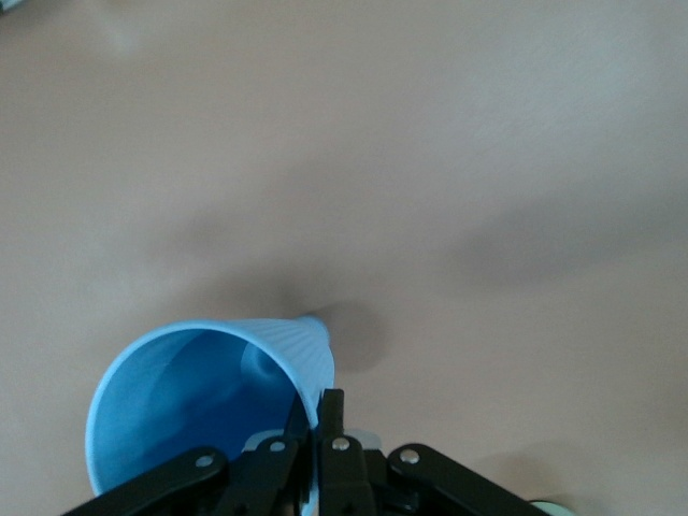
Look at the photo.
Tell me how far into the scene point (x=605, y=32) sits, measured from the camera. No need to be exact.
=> Approx. 39 centimeters.
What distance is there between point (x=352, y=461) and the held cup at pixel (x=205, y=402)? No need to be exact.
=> Approx. 11 centimeters.
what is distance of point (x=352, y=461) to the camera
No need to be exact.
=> Approx. 11 centimeters.
